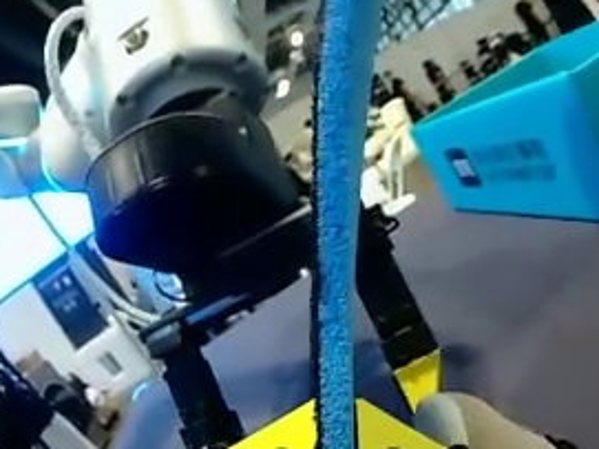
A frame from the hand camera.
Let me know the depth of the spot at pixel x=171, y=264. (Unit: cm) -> The spot at pixel x=171, y=264 has a depth from the camera of 20.2cm.
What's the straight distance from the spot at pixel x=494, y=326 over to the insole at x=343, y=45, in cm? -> A straight line from the spot at pixel x=494, y=326 to the insole at x=343, y=45 would be 33.1cm long.
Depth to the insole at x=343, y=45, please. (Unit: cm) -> The insole at x=343, y=45 lies at roughly 6.6cm from the camera.
